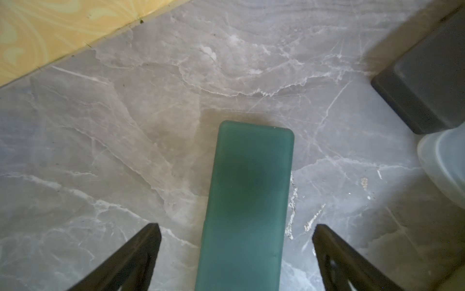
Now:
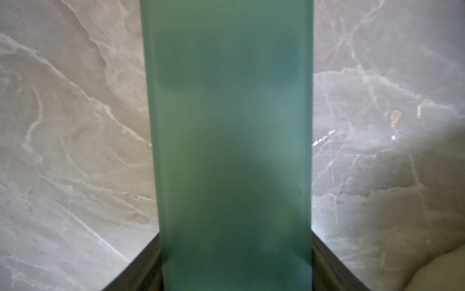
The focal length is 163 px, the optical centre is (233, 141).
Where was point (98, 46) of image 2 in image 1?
[157, 191]
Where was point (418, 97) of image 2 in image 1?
[375, 164]
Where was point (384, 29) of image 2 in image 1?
[335, 128]
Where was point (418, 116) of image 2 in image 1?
[381, 178]
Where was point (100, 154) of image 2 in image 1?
[169, 265]
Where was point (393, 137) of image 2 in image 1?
[369, 197]
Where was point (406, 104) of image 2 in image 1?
[368, 172]
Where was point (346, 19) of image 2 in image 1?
[308, 129]
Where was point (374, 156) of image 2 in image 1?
[360, 214]
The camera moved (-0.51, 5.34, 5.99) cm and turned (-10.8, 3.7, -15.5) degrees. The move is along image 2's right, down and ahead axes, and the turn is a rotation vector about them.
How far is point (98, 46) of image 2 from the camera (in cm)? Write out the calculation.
Match in image 1: (157, 191)
Lens distortion: small, but non-square pixels can throw off triangulation
Estimated depth ≈ 11.0 cm
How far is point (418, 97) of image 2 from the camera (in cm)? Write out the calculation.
Match in image 1: (375, 164)
Lens distortion: small
Corrected for the turn = (375, 164) rotated by (10.8, -3.7, 15.5) degrees = (348, 166)
Shift in x = 348 - 418 = -70 px
Pixels from centre = 348 - 233 = 115 px
Depth = (focal length · move right - pixels from centre · move ahead) / shift = (163 · (-0.51) - 115 · 5.99) / (-70) = (-83.13 - 688.85) / (-70) = -771.98 / (-70) = 11.0 cm
